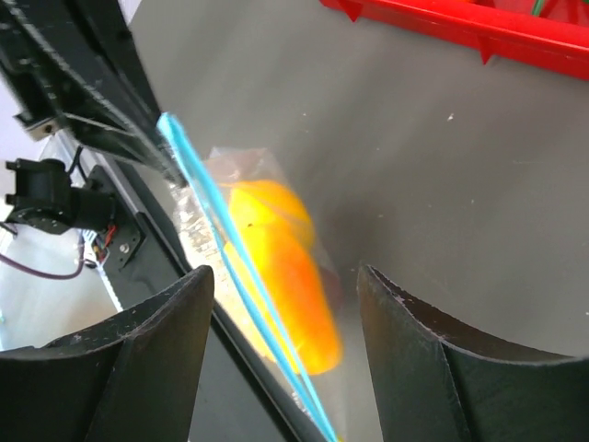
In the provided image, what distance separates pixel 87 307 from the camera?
0.59 meters

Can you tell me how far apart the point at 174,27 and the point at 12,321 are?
662mm

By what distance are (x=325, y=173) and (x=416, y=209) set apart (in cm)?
10.3

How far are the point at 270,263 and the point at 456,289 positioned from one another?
0.540 ft

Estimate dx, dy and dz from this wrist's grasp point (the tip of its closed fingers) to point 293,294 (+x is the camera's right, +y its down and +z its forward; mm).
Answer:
(3, 27, 93)

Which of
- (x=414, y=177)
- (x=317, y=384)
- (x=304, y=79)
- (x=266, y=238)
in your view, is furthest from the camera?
(x=304, y=79)

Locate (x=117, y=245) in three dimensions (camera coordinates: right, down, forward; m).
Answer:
(-0.272, 0.033, 0.551)

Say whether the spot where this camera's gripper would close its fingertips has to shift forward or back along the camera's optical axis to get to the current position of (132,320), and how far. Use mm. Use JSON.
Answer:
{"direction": "back", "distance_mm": 62}

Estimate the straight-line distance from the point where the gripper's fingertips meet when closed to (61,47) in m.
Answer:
0.15

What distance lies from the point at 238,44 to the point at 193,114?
11.3 centimetres

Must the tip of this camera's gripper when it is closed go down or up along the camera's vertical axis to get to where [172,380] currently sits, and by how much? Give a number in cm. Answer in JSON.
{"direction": "down", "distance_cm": 2.2}

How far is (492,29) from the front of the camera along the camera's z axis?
23.8 cm

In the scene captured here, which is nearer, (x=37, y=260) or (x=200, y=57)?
(x=200, y=57)

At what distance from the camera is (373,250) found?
1.121 feet

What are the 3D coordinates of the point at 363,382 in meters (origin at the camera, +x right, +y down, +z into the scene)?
(0.064, 0.146, 0.331)

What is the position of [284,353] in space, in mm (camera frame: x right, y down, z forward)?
(-6, 76, 212)

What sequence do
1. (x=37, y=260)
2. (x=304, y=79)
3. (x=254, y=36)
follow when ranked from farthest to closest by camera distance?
(x=37, y=260) → (x=254, y=36) → (x=304, y=79)

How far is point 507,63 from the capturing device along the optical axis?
29.8 cm

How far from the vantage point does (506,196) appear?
0.29 metres

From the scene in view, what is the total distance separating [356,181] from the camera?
360 mm

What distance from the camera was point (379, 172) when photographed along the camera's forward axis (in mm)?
348

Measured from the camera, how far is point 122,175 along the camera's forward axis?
0.58 meters

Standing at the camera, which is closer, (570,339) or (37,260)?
(570,339)

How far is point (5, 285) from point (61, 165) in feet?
1.50

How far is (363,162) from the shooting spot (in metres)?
0.36

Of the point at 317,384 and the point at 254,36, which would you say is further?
the point at 254,36

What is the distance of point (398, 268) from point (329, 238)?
0.252 ft
